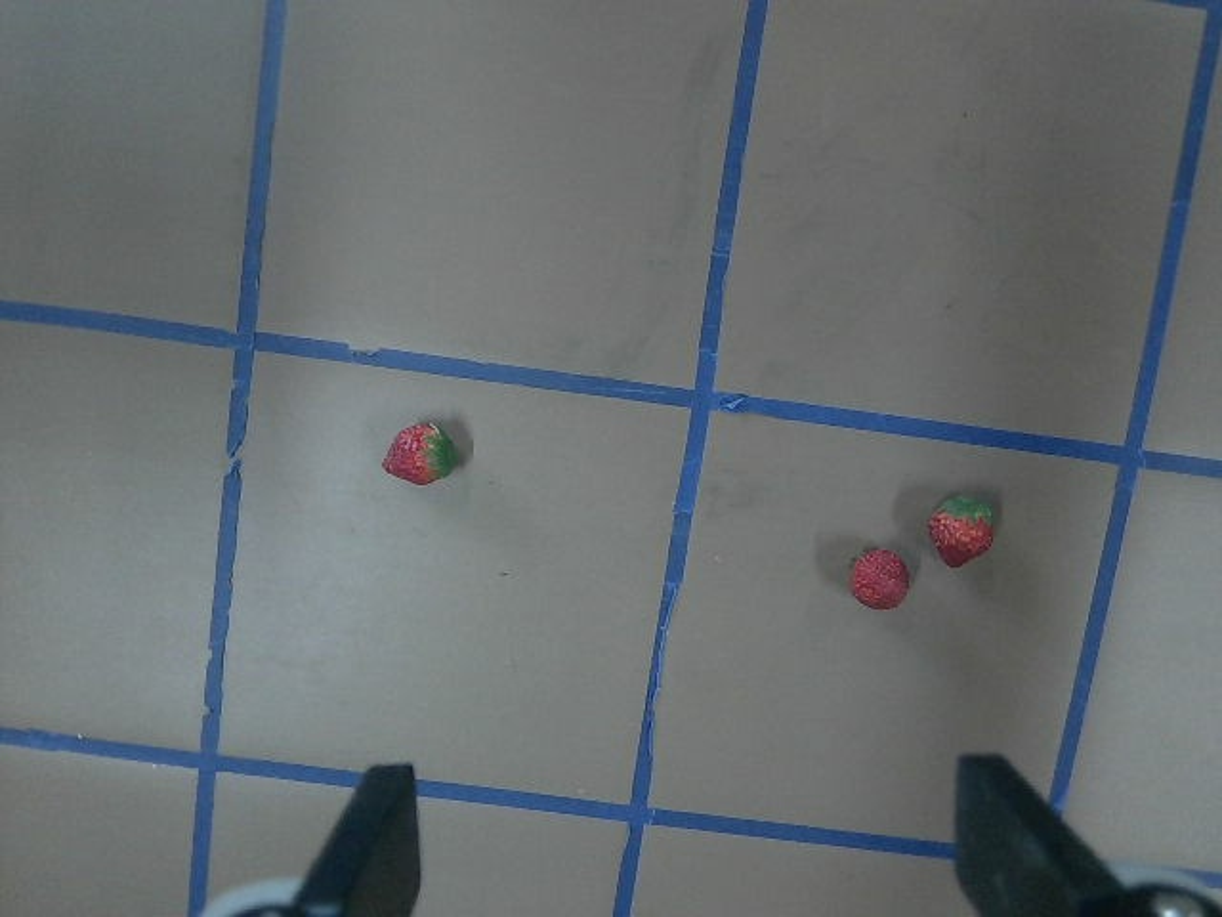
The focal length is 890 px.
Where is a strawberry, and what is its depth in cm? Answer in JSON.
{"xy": [961, 524], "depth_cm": 45.7}
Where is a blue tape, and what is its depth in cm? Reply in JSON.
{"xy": [205, 849], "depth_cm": 49.8}
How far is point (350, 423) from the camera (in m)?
0.471
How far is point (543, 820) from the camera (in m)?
0.501
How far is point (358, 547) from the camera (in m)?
0.480
